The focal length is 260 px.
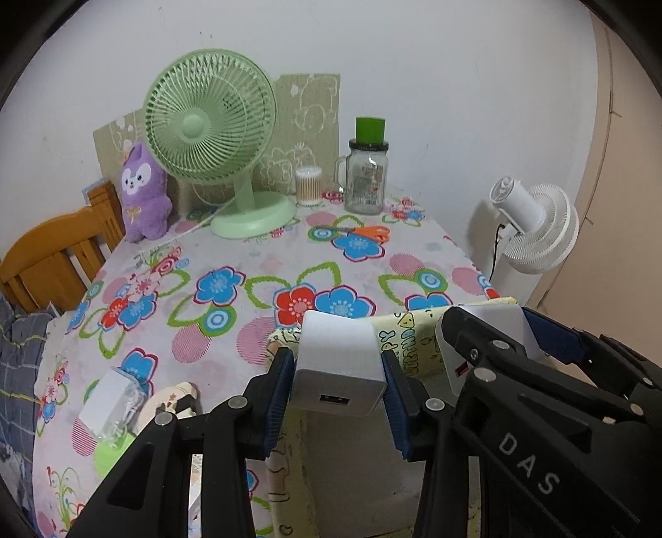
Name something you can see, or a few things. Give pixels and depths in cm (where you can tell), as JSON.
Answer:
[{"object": "clear-topped white box", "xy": [112, 407]}, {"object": "small white charger", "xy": [337, 364], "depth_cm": 10.1}]

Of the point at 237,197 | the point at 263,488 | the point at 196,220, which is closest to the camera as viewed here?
the point at 263,488

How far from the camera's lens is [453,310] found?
11.7cm

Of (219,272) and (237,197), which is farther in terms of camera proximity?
(237,197)

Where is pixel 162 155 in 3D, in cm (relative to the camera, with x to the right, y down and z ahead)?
(-26.1, -20.4, 28.3)

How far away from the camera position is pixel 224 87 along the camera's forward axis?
0.223 metres

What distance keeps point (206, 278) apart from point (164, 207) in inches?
9.32

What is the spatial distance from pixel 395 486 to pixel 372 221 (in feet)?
1.385

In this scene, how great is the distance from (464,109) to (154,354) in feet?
2.648

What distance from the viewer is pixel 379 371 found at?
10.2cm

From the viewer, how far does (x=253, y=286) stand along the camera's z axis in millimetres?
331

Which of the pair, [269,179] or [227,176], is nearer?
[227,176]

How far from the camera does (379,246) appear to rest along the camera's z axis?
398 millimetres

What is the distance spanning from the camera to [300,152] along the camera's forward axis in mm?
506

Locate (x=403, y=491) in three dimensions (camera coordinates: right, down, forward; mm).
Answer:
(55, 160, 150)

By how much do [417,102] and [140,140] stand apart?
644 mm

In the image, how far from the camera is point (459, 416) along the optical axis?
60mm

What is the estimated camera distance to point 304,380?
97 mm
